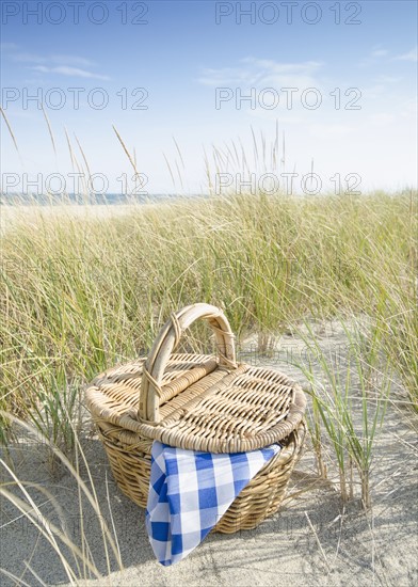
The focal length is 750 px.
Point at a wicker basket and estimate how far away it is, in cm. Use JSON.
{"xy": [199, 415], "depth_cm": 134.9}
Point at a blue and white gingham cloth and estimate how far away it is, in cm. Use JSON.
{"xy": [193, 494], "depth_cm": 123.3}
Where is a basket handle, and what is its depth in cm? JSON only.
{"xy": [172, 343], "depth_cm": 128.6}
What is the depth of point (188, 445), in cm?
125.6
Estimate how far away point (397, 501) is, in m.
1.443
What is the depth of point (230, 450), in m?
1.255
